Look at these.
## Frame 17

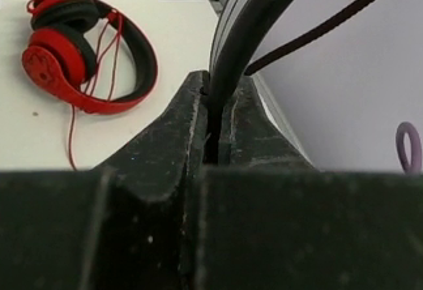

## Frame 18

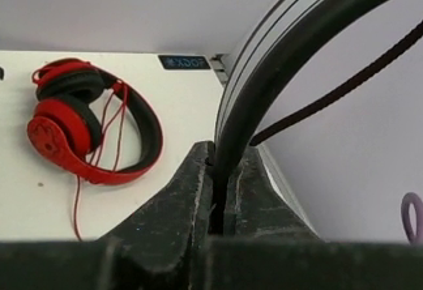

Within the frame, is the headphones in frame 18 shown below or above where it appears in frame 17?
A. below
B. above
A
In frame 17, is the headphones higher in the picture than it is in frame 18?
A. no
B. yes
B
